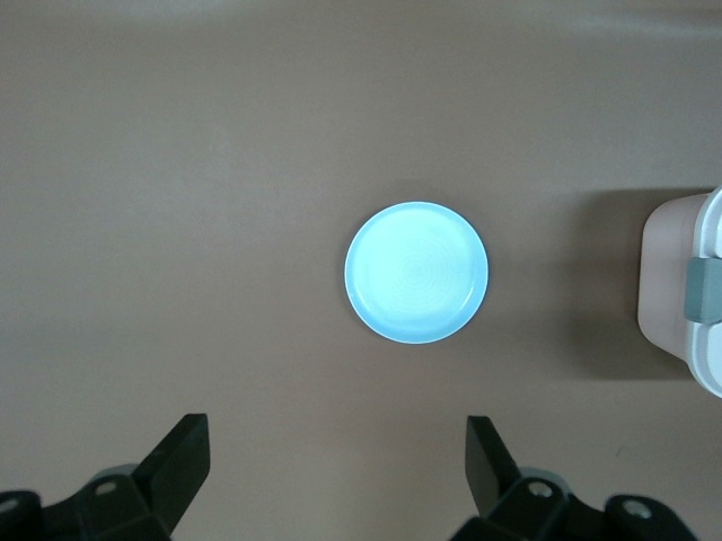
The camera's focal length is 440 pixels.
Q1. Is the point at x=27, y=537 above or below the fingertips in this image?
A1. In the image, the point at x=27, y=537 is below the fingertips.

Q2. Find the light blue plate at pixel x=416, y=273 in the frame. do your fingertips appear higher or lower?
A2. In the frame, the fingertips appear lower than the light blue plate at pixel x=416, y=273.

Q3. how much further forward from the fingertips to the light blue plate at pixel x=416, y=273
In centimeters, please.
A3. About 42.1 cm.

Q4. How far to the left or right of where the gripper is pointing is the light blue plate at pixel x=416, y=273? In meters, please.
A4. Maybe 0.079 m right.

